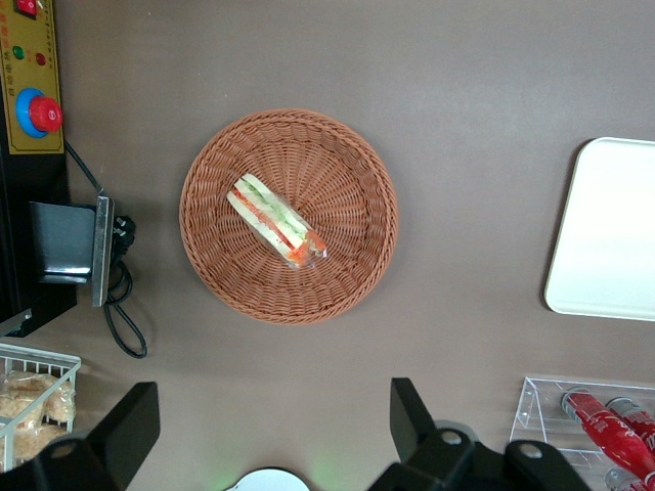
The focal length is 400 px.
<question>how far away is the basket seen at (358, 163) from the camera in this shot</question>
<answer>~532 mm</answer>
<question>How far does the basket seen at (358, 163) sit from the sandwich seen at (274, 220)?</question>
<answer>~141 mm</answer>
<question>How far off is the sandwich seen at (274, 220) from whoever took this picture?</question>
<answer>~486 mm</answer>
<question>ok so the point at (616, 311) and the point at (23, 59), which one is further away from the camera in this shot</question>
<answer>the point at (616, 311)</answer>
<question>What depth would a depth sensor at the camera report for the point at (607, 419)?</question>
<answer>~574 mm</answer>
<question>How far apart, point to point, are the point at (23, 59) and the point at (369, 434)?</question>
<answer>~717 mm</answer>
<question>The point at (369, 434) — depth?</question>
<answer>~675 mm</answer>
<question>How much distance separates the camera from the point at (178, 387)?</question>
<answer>~653 mm</answer>
